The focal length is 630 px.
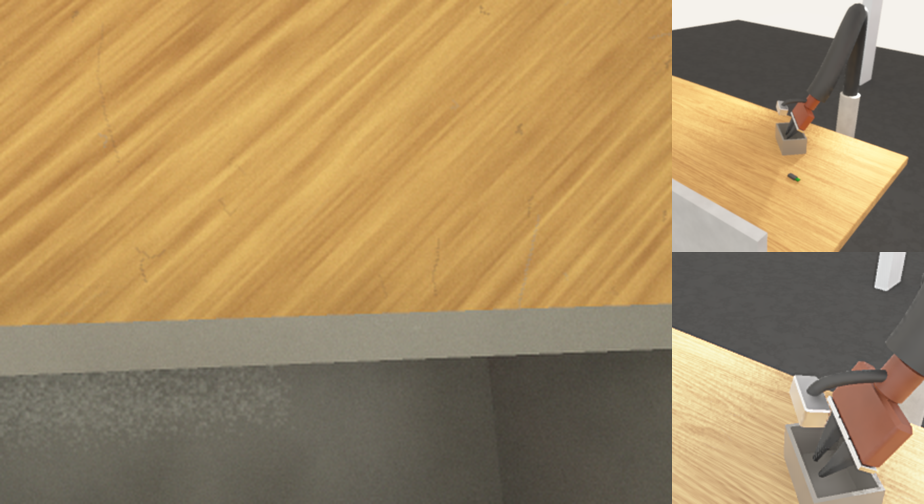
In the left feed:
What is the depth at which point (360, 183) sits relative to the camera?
13.5 centimetres

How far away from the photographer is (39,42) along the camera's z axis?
0.123 metres

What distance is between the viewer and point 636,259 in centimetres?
14.6

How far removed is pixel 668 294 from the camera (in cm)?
14.7

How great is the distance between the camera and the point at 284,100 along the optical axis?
0.439 ft

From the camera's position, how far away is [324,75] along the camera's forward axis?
137 millimetres

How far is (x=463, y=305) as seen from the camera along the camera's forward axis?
0.444 feet

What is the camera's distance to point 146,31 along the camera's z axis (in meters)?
0.129

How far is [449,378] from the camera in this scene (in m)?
0.129
